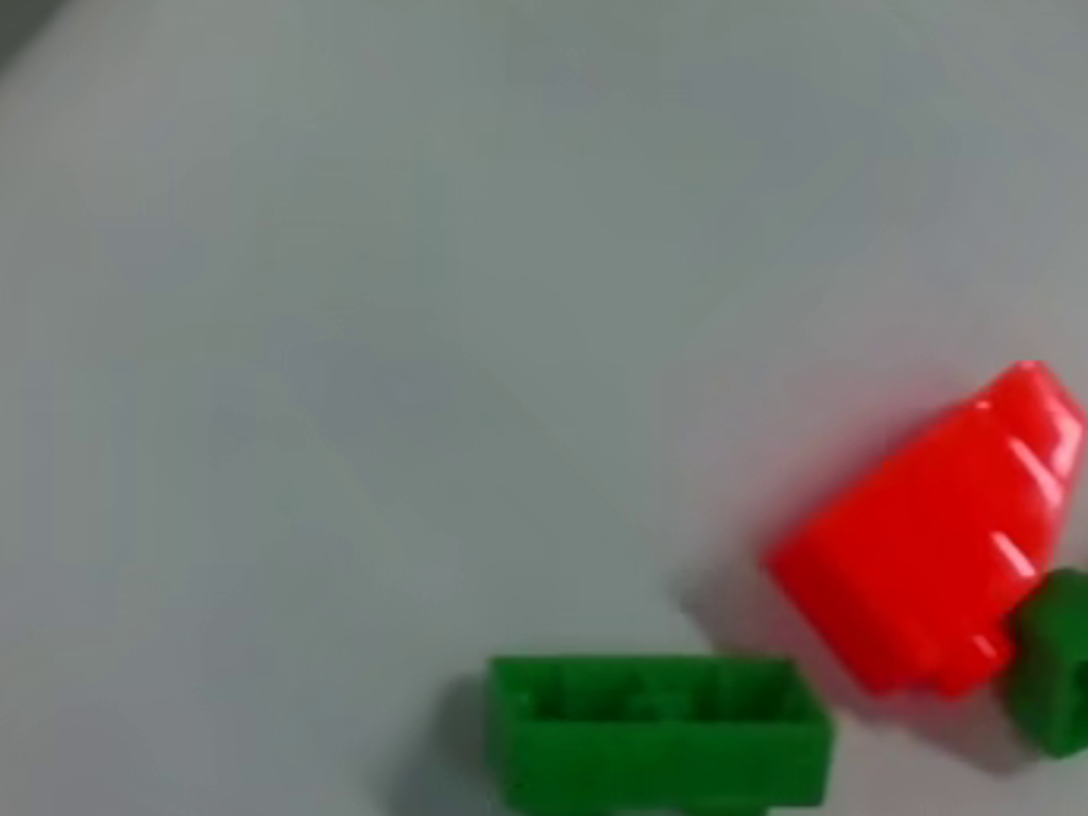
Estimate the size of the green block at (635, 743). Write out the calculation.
Physical span: about 3.3 cm
Opposite edges: (485, 743), (833, 743)
Span in the image = 833 - 485 = 348 px
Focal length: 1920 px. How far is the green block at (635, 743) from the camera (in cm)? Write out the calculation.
Depth = focal length * physical span / span in the image = 1920 * 3.3 / 348 = 18.2 cm
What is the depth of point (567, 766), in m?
0.18
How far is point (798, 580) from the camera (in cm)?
19.6
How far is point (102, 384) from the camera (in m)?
0.20
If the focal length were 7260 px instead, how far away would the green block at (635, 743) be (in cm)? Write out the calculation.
Depth = focal length * physical span / span in the image = 7260 * 3.3 / 348 = 68.8 cm
